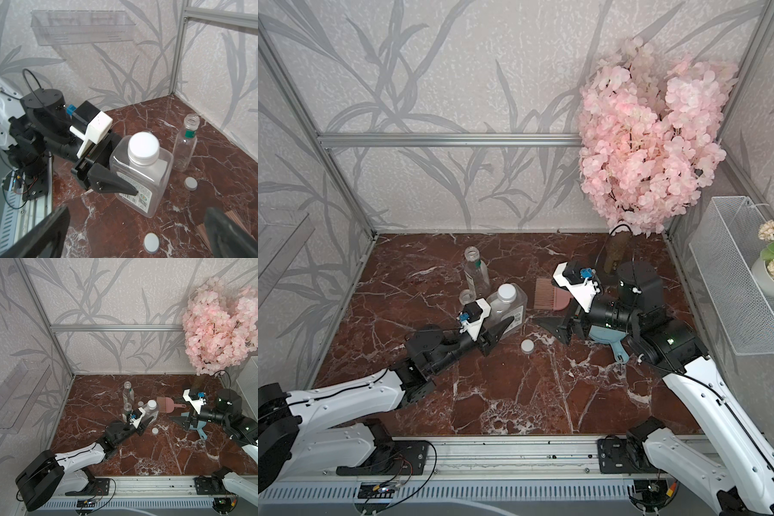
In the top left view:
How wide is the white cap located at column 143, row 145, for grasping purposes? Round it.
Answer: My estimate is 4 centimetres.
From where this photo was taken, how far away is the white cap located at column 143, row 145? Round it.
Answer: 18 centimetres or so.
